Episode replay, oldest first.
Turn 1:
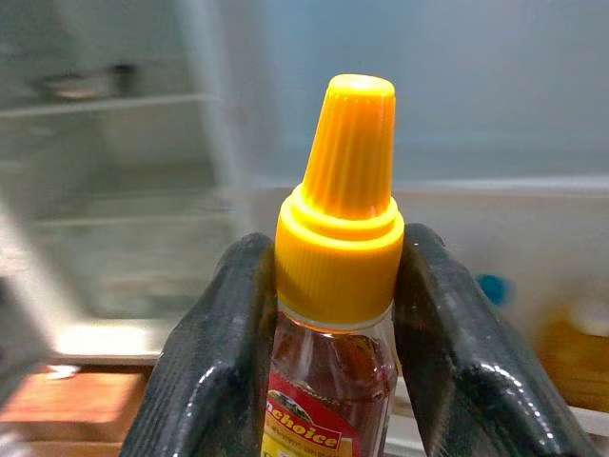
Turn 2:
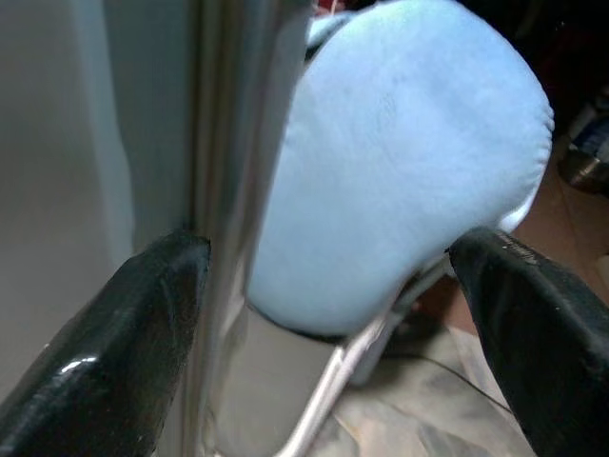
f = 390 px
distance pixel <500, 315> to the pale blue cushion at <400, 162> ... 41.0 centimeters.
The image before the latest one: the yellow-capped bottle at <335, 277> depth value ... 7.6 centimeters.
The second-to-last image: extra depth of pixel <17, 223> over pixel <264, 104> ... 29.3 centimeters.
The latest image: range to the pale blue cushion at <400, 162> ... 47.3 centimeters.
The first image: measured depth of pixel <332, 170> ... 7.1 centimeters.
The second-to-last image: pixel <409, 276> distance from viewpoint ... 8.1 centimeters.
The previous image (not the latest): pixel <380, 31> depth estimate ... 27.9 centimeters.
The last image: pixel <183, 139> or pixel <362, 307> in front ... Pixel <183, 139>.
